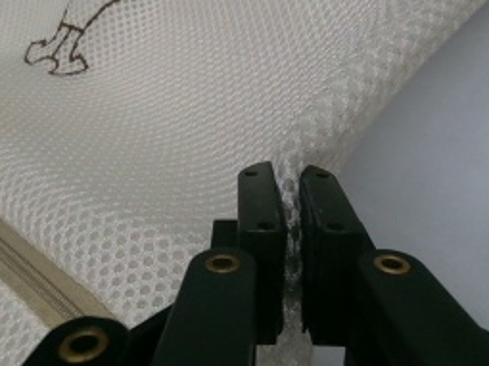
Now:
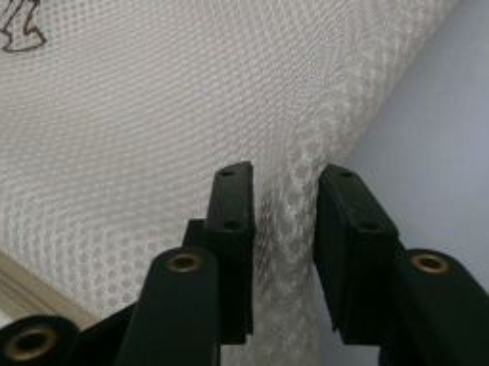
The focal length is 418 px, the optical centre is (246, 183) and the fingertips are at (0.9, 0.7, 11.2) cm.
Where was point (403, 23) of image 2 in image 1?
[412, 24]
